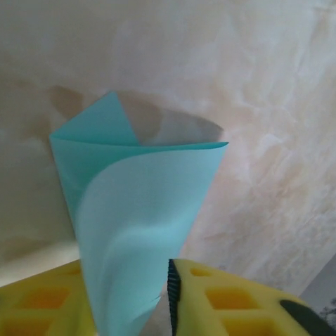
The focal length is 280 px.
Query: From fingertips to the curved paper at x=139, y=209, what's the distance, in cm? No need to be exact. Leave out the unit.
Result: 2
